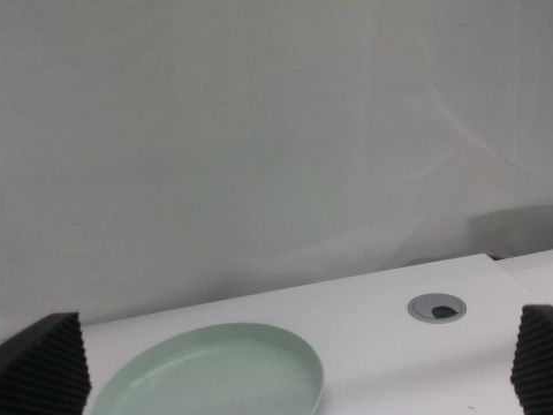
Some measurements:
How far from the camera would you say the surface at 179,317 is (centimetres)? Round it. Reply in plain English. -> The range from the camera to the surface at 179,317 is 58 cm.
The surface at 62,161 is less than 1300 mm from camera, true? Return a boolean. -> True
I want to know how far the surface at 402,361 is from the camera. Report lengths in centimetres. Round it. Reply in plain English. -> The surface at 402,361 lies at roughly 45 cm from the camera.
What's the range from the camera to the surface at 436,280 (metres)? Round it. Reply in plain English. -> From the lens, the surface at 436,280 is about 0.58 m away.
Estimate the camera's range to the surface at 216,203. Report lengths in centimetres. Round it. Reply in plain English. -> The surface at 216,203 is at a depth of 59 cm.
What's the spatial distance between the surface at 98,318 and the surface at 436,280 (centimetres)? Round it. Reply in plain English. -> From the surface at 98,318 to the surface at 436,280 it is 39 cm.
